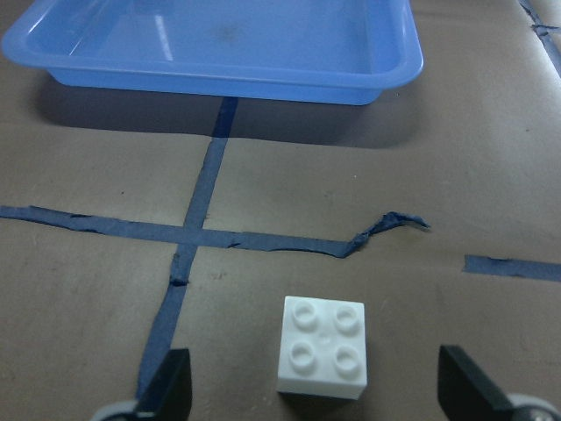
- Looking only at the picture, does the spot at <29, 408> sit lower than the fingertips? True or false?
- True
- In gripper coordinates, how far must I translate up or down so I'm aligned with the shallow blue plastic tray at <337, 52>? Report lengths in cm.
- Up: 16.4 cm
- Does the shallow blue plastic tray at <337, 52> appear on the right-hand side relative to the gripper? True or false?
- True
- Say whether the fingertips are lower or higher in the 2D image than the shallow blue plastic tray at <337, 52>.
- Lower
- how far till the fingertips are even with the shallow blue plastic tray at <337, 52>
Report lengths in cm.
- 16.3 cm
